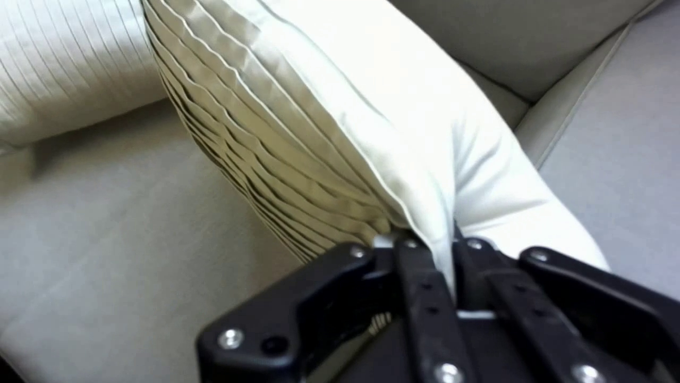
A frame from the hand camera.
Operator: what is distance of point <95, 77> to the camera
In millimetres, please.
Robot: 404 millimetres.
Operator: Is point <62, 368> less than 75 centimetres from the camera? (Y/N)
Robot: Y.
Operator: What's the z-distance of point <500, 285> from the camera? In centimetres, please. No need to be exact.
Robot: 10 centimetres.
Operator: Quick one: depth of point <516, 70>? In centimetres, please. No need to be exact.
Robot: 45 centimetres.
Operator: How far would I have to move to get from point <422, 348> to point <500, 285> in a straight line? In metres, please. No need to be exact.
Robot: 0.03 metres.
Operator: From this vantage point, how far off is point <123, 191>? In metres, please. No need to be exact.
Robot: 0.47 metres.
